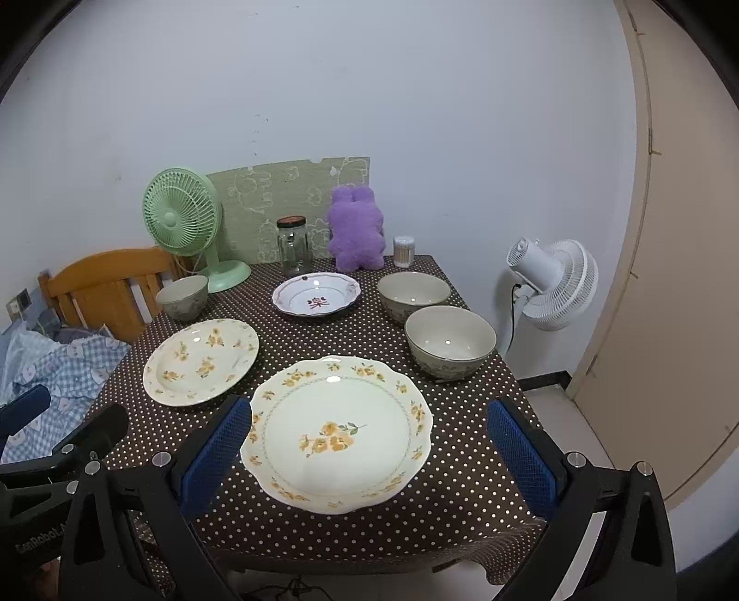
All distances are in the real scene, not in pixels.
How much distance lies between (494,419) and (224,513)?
277 mm

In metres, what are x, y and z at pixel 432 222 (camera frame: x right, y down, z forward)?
(0.182, -0.262, 0.759)

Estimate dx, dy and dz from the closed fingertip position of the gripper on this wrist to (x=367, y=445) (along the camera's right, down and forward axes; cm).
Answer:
(-0.1, 10.3, 15.6)

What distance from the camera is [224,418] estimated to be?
0.087m

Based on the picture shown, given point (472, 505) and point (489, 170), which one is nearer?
point (472, 505)

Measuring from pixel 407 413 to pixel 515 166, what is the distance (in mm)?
766

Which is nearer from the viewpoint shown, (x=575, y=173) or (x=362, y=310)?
(x=362, y=310)

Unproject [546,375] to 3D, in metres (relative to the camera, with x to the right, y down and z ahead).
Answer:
(0.887, 0.297, 1.191)

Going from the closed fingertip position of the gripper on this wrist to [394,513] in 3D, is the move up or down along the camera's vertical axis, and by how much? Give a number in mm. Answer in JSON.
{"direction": "down", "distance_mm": 153}

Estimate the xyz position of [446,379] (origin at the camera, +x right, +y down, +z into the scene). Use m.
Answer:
(0.104, 0.084, 0.359)

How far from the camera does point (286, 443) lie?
283mm

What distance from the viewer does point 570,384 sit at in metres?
1.136

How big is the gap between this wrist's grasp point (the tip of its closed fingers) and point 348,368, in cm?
23.9

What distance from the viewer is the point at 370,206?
66.5 centimetres

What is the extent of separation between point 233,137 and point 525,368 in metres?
1.402

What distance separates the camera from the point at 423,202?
72.6 centimetres

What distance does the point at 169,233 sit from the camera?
1.614 feet

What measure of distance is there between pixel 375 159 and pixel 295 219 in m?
0.261

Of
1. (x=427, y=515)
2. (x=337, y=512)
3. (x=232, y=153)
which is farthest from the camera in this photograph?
(x=232, y=153)

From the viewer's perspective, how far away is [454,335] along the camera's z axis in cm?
40.2

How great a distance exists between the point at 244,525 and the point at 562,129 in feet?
3.793

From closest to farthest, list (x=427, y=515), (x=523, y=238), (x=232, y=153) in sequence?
(x=427, y=515) → (x=232, y=153) → (x=523, y=238)

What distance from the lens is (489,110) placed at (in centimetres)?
58.1

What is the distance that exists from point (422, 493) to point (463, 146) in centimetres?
78.1

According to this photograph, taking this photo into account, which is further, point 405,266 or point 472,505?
point 405,266

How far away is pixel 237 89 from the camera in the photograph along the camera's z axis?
0.499 meters

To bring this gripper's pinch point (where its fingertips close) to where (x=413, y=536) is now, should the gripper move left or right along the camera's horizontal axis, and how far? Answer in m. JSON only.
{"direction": "right", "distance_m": 0.041}
